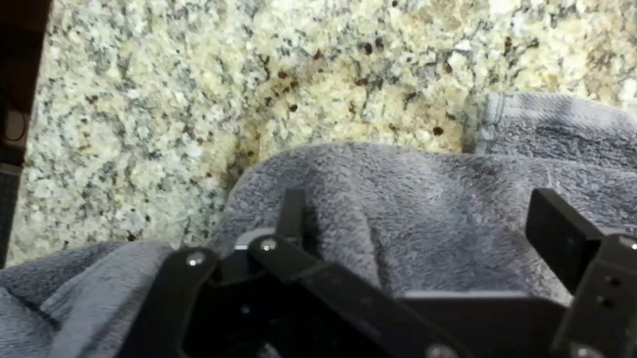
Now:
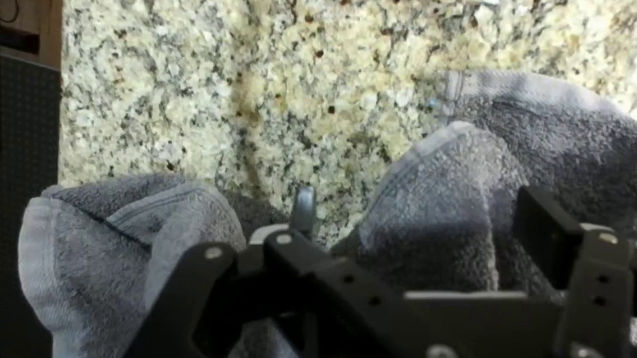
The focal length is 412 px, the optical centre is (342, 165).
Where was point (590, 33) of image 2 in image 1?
[568, 72]
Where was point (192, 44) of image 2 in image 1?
[163, 105]
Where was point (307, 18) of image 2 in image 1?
[280, 74]
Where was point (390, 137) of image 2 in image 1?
hidden
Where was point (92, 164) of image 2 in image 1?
[45, 240]
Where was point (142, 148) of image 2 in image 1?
[102, 219]
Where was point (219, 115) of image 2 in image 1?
[187, 177]
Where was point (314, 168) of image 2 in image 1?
hidden
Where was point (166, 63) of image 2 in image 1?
[135, 126]
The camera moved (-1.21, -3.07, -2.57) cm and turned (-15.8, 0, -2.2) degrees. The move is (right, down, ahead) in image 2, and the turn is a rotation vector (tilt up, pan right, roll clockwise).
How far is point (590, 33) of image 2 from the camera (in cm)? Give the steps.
In image 1: (568, 72)
Lens distortion: small
Corrected for the turn = (568, 72) rotated by (15.8, 0, 2.2) degrees = (598, -49)
Shift in y = -49 - 33 = -82 px
Pixels from centre = -49 - 165 = -214 px
Depth = (focal length * move down - pixels from centre * move ahead) / shift = (412 * (-3.07) - (-214) * (-2.57)) / (-82) = (-1264.84 - 549.98) / (-82) = -1814.82 / (-82) = 22.1 cm
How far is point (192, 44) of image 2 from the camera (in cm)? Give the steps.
In image 1: (163, 105)
Lens distortion: small
Corrected for the turn = (163, 105) rotated by (15.8, 0, 2.2) degrees = (152, -27)
Shift in y = -27 - 44 = -71 px
Pixels from centre = -27 - 165 = -192 px
Depth = (focal length * move down - pixels from centre * move ahead) / shift = (412 * (-3.07) - (-192) * (-2.57)) / (-71) = (-1264.84 - 493.44) / (-71) = -1758.28 / (-71) = 24.8 cm
